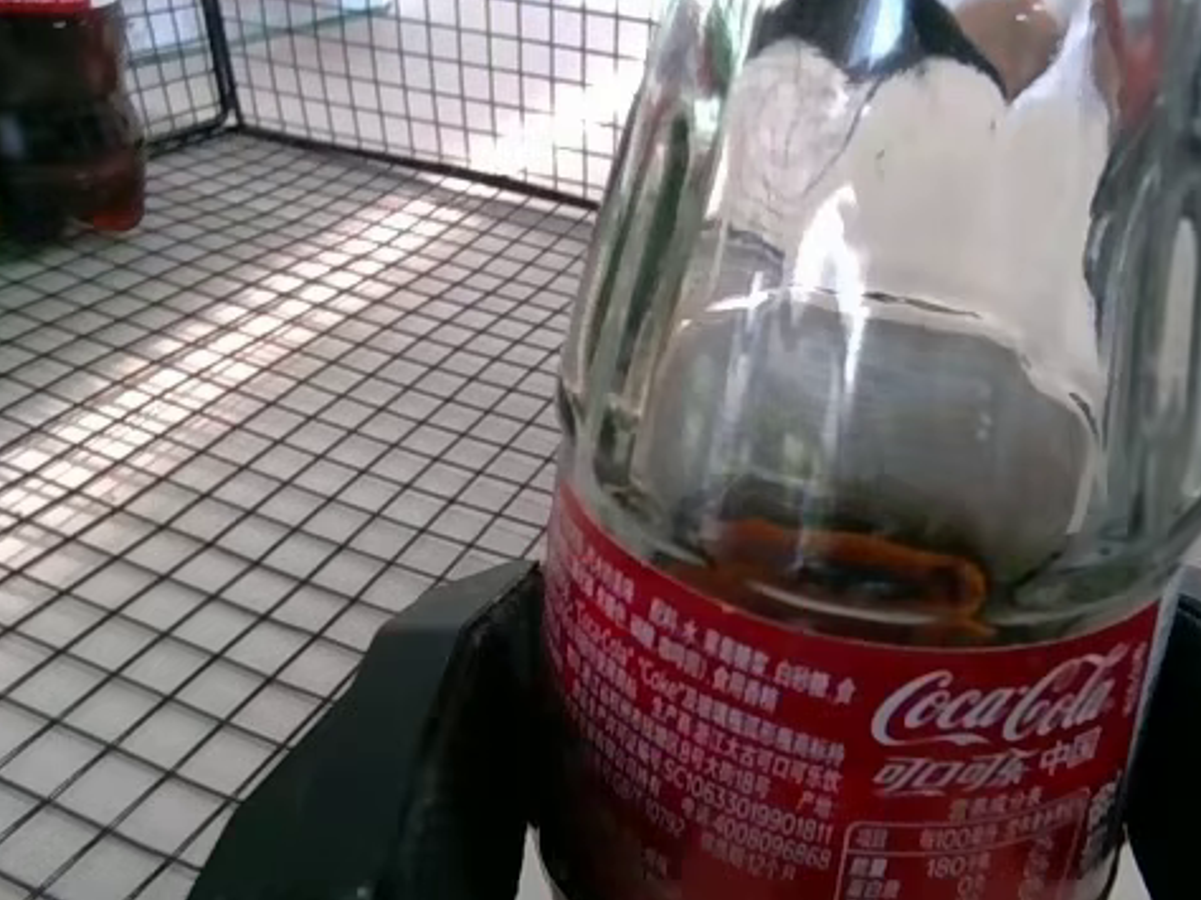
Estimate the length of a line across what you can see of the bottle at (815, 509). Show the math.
Physical size ≈ 4.3 cm
Edge pixels: (558, 493), (1197, 533)
Size in the image = √((1197 − 558)² + (533 − 493)²) = 640 px
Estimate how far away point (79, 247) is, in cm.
33.6
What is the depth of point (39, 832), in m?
0.162
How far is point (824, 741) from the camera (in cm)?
6.2
